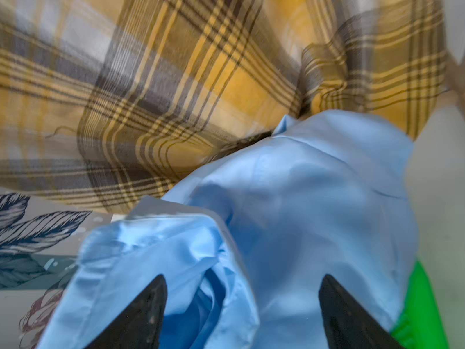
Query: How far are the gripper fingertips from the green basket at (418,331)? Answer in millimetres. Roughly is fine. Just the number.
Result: 147
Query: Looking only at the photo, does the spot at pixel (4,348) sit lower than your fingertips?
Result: yes
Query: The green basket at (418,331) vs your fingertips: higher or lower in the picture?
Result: lower
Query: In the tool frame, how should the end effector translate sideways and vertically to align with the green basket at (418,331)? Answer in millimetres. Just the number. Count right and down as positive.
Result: (127, 71)
